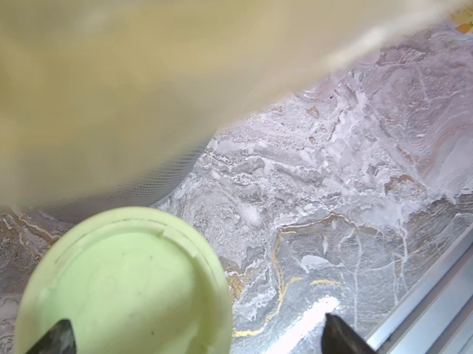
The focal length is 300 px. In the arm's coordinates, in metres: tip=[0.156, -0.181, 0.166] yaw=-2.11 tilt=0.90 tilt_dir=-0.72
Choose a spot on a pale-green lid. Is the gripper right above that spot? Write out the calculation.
Pale-green lid: pixel (135, 292)
Going straight down, the gripper lands at: (181, 324)
Offset right in the picture ≈ -0.020 m
Offset up in the picture ≈ 0.012 m
Picture right, in the arm's axes = (cos(yaw), sin(yaw)) = (cos(-2.11), sin(-2.11)) = (-0.513, -0.858)
Picture up, in the arm's axes = (-sin(yaw), cos(yaw)) = (0.858, -0.513)
Move = offset right × picture right + offset up × picture up = -0.020 × (-0.513, -0.858) + 0.012 × (0.858, -0.513) = (0.021, 0.011) m
Goal = tip + move = (0.156, -0.181) + (0.021, 0.011) = (0.177, -0.170) m
Distance to move = √(0.021² + 0.011²) = 0.024 m
Lined up (within 0.02 m)? 0.024 ≥ 0.02, so no
